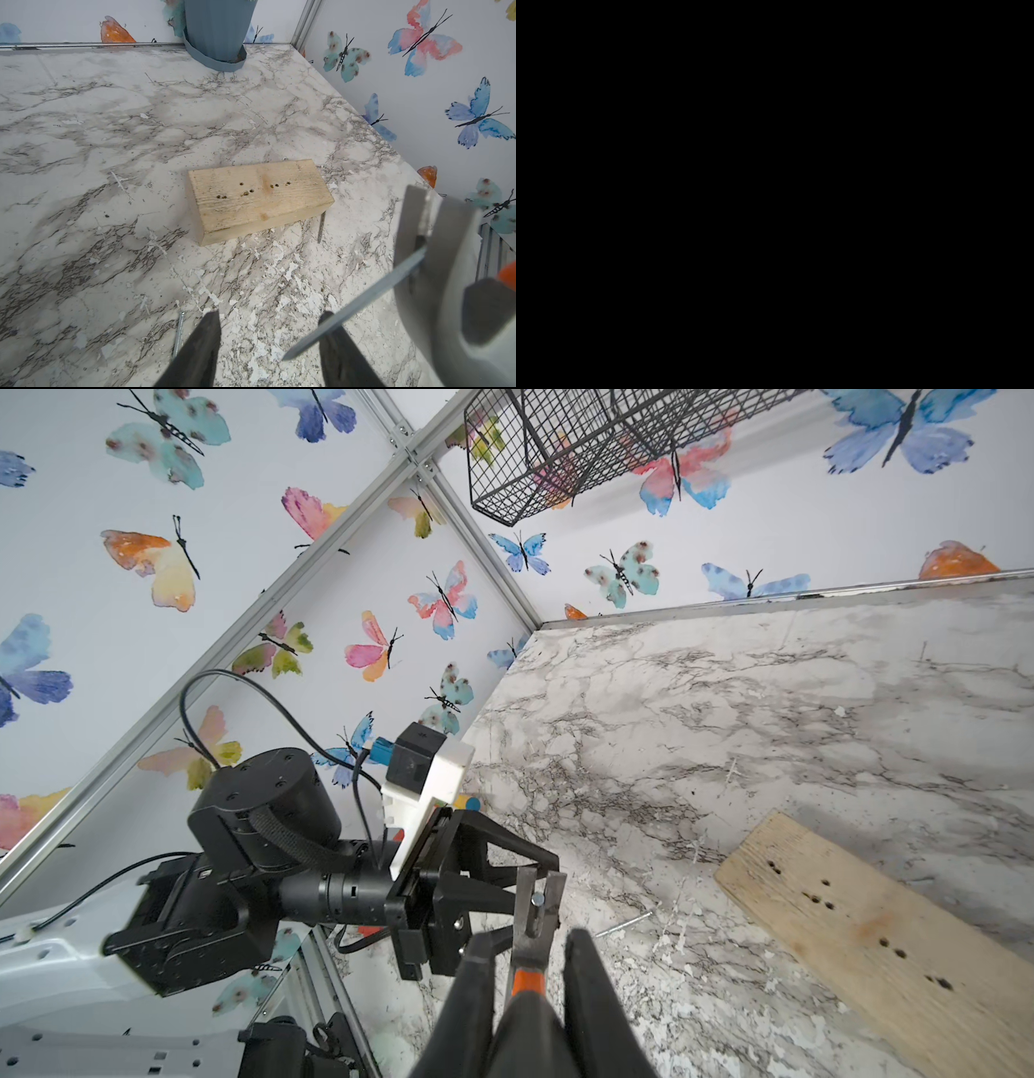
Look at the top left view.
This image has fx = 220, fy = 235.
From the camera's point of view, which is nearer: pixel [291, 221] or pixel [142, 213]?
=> pixel [142, 213]
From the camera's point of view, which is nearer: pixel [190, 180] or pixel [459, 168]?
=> pixel [190, 180]
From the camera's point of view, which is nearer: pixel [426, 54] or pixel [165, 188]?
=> pixel [165, 188]
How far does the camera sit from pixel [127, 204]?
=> 25.9 cm
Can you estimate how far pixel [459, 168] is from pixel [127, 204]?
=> 72.3 cm
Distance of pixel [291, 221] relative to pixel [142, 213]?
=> 19.5 cm
